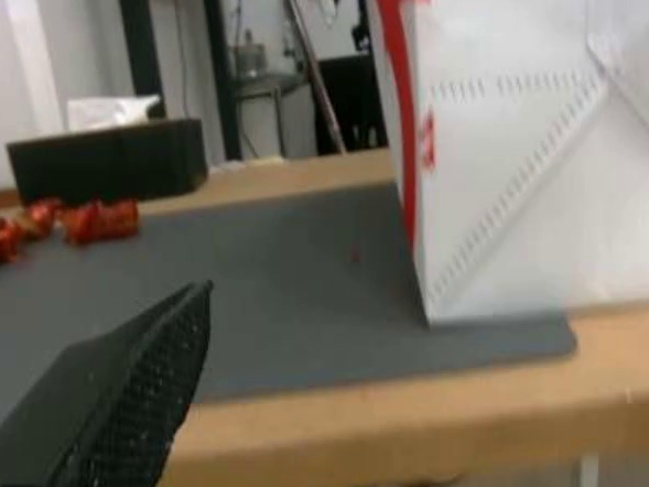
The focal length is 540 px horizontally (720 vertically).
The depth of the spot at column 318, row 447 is 8.6 inches.
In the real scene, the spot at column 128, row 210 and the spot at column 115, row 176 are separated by 7.2 inches, point to point.
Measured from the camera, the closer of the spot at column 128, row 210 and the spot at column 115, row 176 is the spot at column 128, row 210.
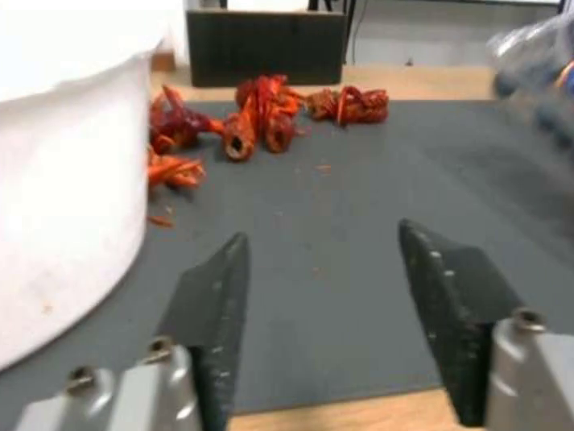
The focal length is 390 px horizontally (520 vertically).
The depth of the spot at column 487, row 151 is 14.8 inches.
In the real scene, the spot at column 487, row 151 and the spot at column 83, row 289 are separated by 14.0 inches, point to point.
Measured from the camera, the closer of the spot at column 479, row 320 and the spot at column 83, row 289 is the spot at column 479, row 320.
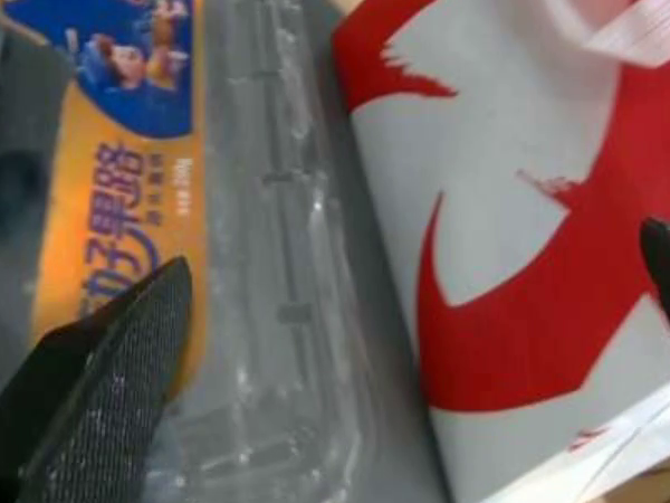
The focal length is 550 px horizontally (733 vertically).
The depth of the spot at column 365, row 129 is 15.1 inches.
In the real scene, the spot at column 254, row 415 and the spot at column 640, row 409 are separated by 6.9 inches, point to point.
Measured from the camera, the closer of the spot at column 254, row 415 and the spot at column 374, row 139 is the spot at column 254, row 415.
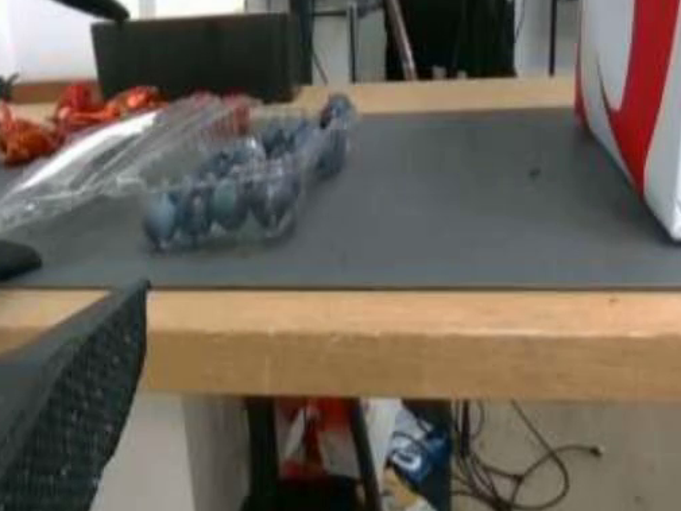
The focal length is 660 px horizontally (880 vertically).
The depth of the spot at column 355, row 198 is 14.9 inches.
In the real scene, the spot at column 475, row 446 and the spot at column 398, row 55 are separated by 55.1 inches, point to point.
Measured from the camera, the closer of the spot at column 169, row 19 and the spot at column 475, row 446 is the spot at column 169, row 19.
